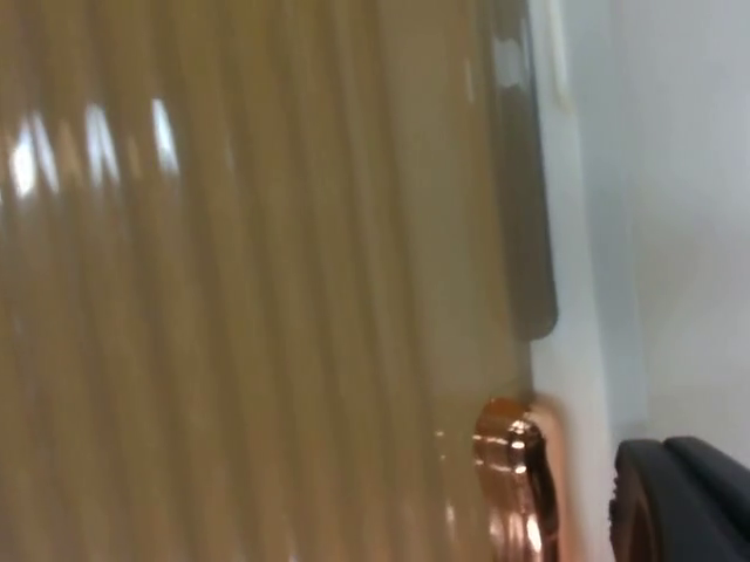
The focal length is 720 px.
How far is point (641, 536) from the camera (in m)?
0.11
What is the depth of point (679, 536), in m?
0.09
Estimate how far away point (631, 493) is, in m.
0.11
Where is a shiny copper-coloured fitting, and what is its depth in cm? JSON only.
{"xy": [516, 480], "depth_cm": 12.8}
